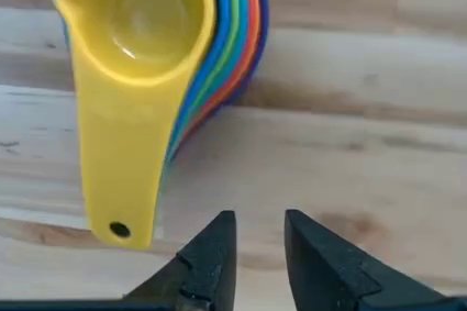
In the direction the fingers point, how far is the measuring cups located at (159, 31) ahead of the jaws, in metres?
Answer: 0.053 metres.
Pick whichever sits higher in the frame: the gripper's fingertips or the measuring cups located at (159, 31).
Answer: The measuring cups located at (159, 31).
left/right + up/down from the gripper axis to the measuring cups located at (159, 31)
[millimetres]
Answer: Left: 38 millimetres, up: 55 millimetres.
